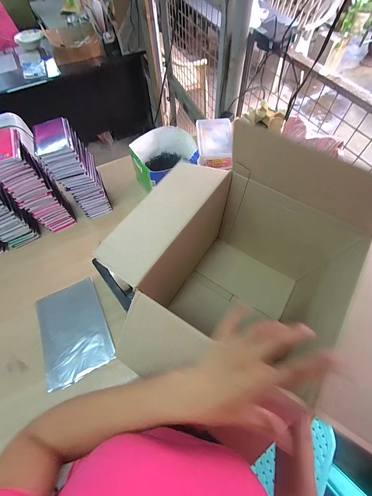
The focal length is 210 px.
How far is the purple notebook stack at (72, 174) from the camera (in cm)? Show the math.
Edge pixels: (41, 123), (106, 214)
Physical size ~ 36.7 cm
Size in pixels = sqrt((106 - 41)**2 + (214 - 123)**2) = 112 px
Distance = focal length * physical size / size in pixels = 210 * 36.7 / 112 = 68.8 cm
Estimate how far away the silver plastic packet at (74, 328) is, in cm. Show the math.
Edge pixels: (56, 292), (83, 377)
Physical size ~ 26.0 cm
Size in pixels = sqrt((83 - 56)**2 + (377 - 292)**2) = 89 px
Distance = focal length * physical size / size in pixels = 210 * 26.0 / 89 = 61.3 cm
